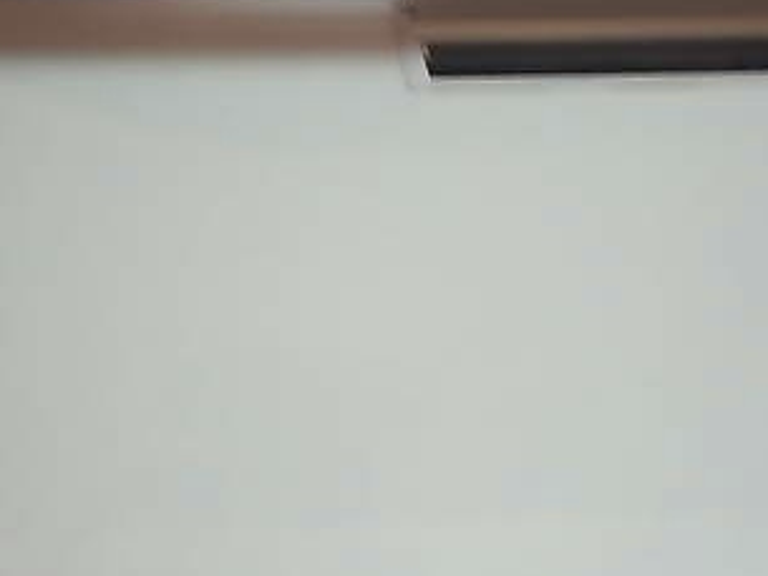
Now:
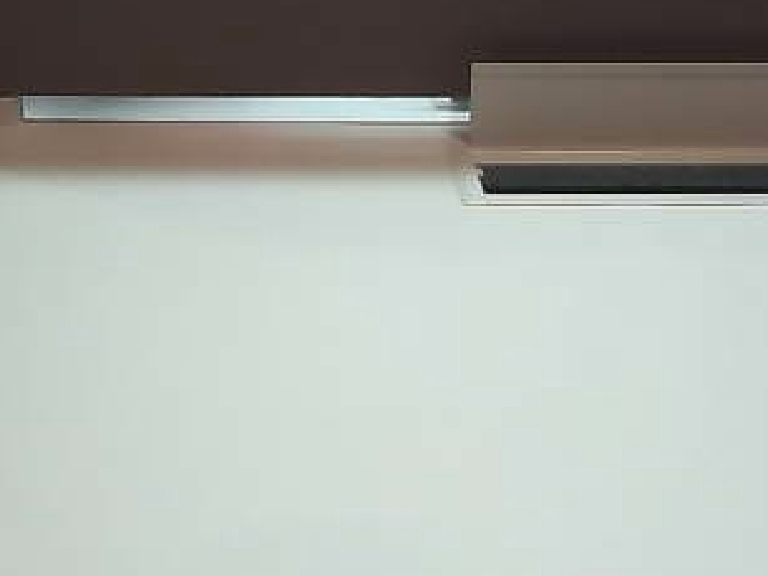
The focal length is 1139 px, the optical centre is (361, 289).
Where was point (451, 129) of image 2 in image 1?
[393, 1]
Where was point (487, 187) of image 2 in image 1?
[432, 68]
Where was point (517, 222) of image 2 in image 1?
[473, 107]
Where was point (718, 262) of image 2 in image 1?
[670, 152]
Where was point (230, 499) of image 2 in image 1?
[168, 432]
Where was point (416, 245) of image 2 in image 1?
[360, 137]
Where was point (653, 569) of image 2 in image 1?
[596, 498]
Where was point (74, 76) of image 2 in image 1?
out of view
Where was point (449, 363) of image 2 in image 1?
[393, 273]
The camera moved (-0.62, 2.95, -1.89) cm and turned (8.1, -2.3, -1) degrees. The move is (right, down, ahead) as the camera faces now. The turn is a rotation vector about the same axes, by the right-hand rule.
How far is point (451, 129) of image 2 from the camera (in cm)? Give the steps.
Same point in image 1: (393, 1)
Lens distortion: small
Corrected for the turn = (393, 1) rotated by (-8.1, 2.3, 1) degrees = (441, 168)
Disparity in y = 168 − 129 = 39 px
Pixels from centre = 168 − 289 = -121 px
Depth = (focal length × move down − pixels from centre × move ahead) / disparity = (1139 × 2.95 − (-121) × (-1.89)) / 39 = (3360.05 − 228.69) / 39 = 3131.36 / 39 = 80.3 cm
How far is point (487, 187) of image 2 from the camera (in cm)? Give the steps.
Same point in image 1: (432, 68)
Lens distortion: small
Corrected for the turn = (432, 68) rotated by (-8.1, 2.3, 1) degrees = (479, 233)
Disparity in y = 233 − 187 = 46 px
Pixels from centre = 233 − 289 = -56 px
Depth = (focal length × move down − pixels from centre × move ahead) / disparity = (1139 × 2.95 − (-56) × (-1.89)) / 46 = (3360.05 − 105.84) / 46 = 3254.21 / 46 = 70.7 cm
